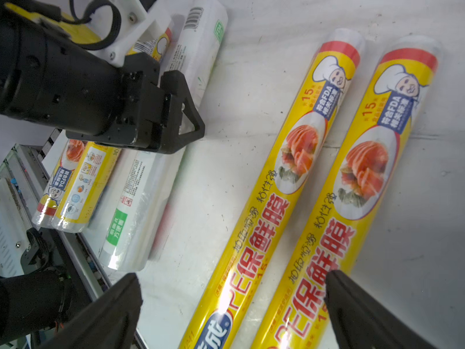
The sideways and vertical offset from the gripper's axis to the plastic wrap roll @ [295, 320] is 4.5 cm right and 6.1 cm down.
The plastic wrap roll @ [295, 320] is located 7.8 cm from the end effector's fingertips.
